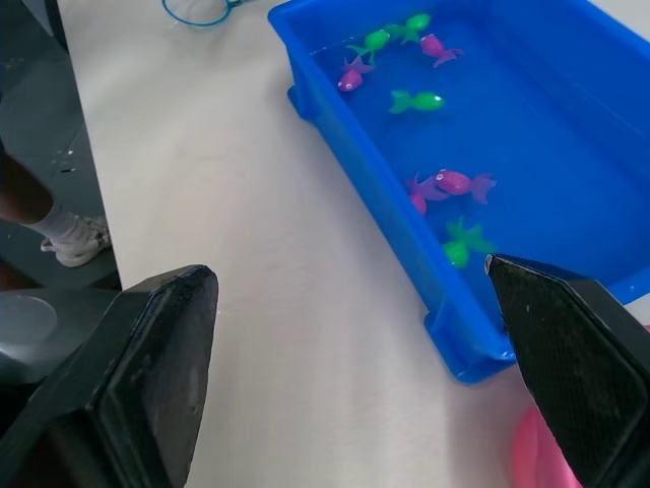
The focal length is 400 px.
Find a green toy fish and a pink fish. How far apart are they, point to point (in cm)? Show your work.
Green toy fish: pixel (407, 33), depth ≈ 32.6 cm
Pink fish: pixel (432, 45), depth ≈ 32.1 cm
Gap across the image ≈ 2.2 cm
Depth gap = 32.6 − 32.1 = 0.5 cm
Distance = √(gap across the image² + depth gap²) = √(2.2² + 0.5²) = 2.3 cm
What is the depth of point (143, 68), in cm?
39.8
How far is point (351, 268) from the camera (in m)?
0.27
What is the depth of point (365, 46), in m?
0.33
